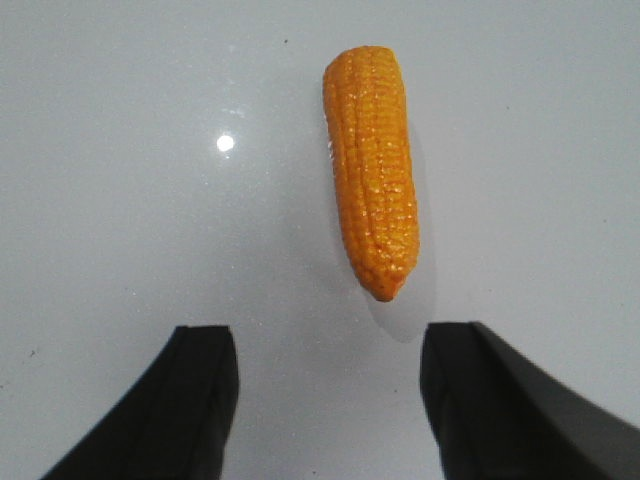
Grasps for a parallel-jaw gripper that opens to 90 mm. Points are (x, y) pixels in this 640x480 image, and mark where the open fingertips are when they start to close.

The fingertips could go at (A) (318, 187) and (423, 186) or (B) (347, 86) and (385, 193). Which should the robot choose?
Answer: A

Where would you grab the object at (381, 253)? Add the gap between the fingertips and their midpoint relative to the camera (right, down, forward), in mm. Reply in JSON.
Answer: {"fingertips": [[312, 187], [427, 173]], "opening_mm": 62, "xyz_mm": [29, -26, 265]}

